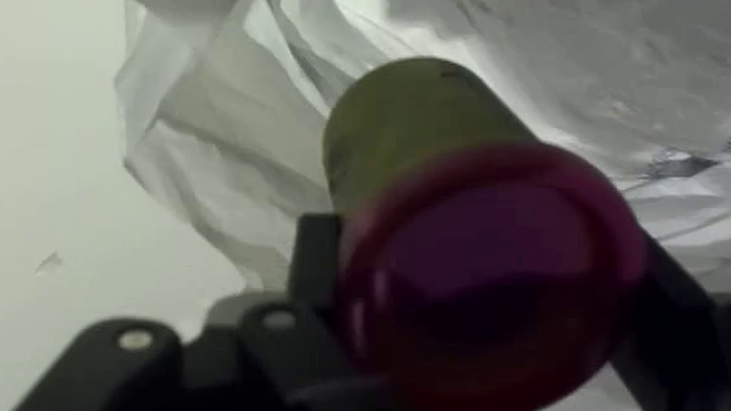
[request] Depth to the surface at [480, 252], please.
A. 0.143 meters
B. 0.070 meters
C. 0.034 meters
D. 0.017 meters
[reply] A. 0.143 meters
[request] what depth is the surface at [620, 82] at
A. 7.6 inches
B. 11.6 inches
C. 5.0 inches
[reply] B. 11.6 inches
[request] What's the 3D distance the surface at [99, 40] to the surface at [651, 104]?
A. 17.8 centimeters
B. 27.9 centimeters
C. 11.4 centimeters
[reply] A. 17.8 centimeters
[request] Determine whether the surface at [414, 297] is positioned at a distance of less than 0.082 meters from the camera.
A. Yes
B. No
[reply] B. No
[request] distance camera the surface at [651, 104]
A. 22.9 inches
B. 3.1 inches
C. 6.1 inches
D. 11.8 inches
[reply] D. 11.8 inches
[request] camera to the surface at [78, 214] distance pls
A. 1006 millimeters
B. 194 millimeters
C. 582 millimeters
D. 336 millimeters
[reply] D. 336 millimeters
